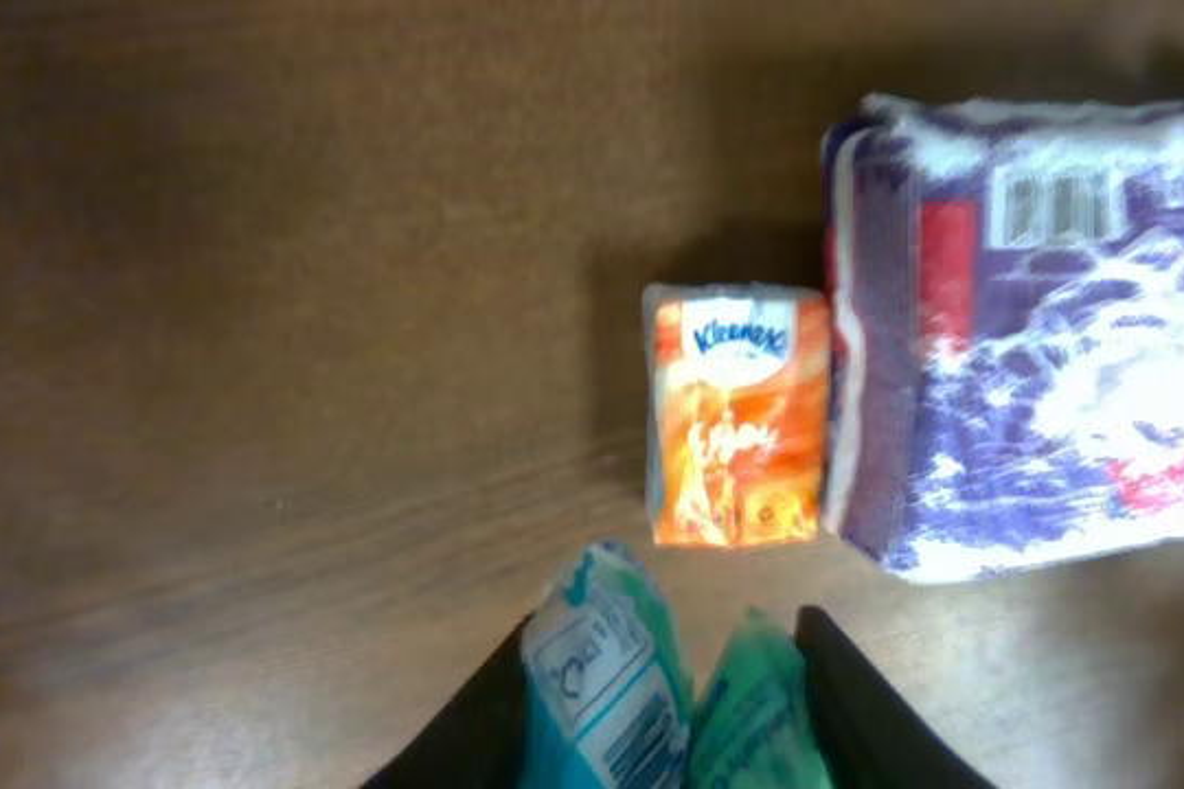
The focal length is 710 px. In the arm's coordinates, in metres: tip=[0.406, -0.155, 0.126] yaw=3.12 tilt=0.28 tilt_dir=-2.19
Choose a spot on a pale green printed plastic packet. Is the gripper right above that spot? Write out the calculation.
Pale green printed plastic packet: pixel (755, 752)
Going straight down, the gripper lands at: (675, 647)
Gap right in the image: about 0.005 m
Gap up in the image: about 0.002 m
Image right, in the arm's axes = (cos(yaw), sin(yaw)) = (cos(3.12), sin(3.12)) = (-1.000, 0.022)
Image up, in the arm's axes = (-sin(yaw), cos(yaw)) = (-0.022, -1.000)
Move = gap right * image right + gap up * image up = 0.005 * (-1.000, 0.022) + 0.002 * (-0.022, -1.000) = (-0.005, -0.002) m
Target = tip + move = (0.406, -0.155) + (-0.005, -0.002) = (0.401, -0.157) m
Length of the move = sqrt((-0.005)^2 + (-0.002)^2) = 0.005 m
Lined up (within 0.02 m)? 0.005 < 0.02, so yes
